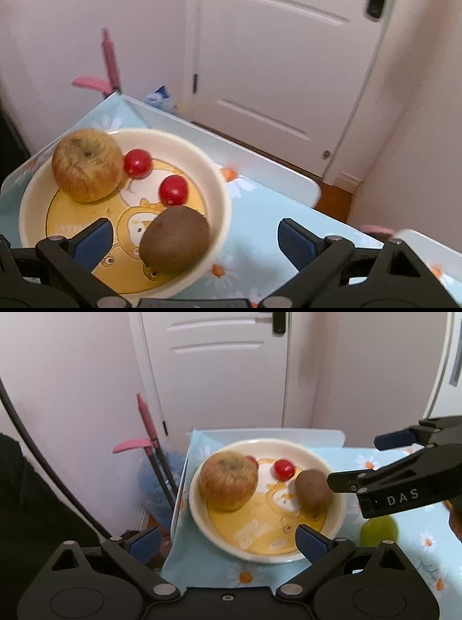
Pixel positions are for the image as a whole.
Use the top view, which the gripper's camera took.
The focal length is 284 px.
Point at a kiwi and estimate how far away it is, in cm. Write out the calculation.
Location: (174, 244)
Edge pixels: (152, 221), (198, 262)
Apparent size = √((198 - 152)² + (262 - 221)²) = 62 px
Real size ≈ 5.1 cm
Depth = focal length × real size / apparent size = 284 × 5.1 / 62 = 23.4 cm
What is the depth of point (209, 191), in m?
0.28
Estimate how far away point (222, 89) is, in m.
1.36
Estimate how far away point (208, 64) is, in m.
1.31
